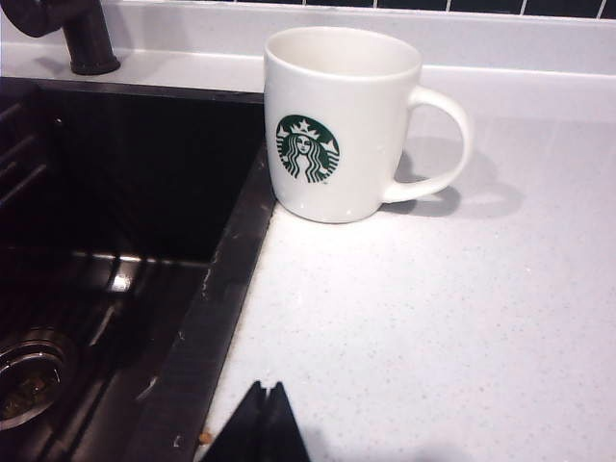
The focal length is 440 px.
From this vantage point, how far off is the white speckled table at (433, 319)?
8.4in
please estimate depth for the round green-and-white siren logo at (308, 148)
9.4in
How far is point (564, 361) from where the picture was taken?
7.7in
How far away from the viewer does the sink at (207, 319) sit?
8.2in
